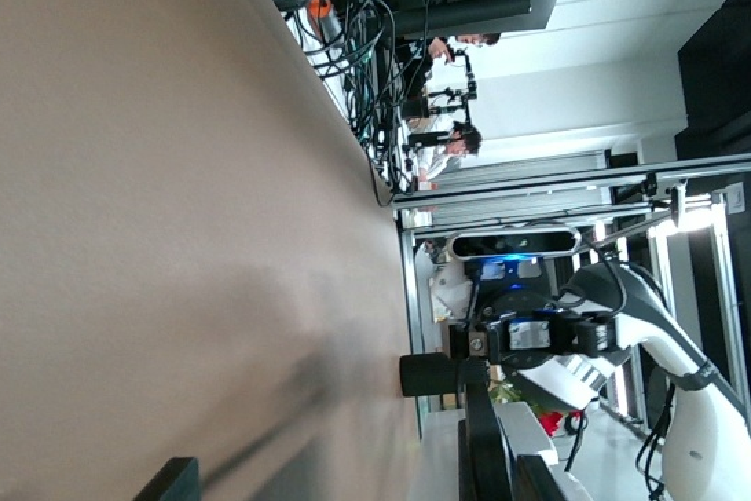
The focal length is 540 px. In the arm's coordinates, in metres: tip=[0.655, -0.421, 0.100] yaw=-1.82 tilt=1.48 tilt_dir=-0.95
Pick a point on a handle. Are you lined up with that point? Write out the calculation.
Handle: at (482, 479)
Where the gripper would land if lowered straight down: (48, 490)
Offset right in the image ≈ 0.128 m
Offset up in the image ≈ 0.045 m
Image right, in the arm's axes = (cos(yaw), sin(yaw)) = (cos(-1.82), sin(-1.82)) = (-0.247, -0.969)
Image up, in the arm's axes = (-sin(yaw), cos(yaw)) = (0.969, -0.247)
Move = offset right × image right + offset up × image up = 0.128 × (-0.247, -0.969) + 0.045 × (0.969, -0.247) = (0.012, -0.135) m
Target = tip + move = (0.655, -0.421) + (0.012, -0.135) = (0.667, -0.556) m
Distance to move = √(0.012² + (-0.135)²) = 0.136 m
Lined up (within 0.02 m)? 0.136 ≥ 0.02, so no
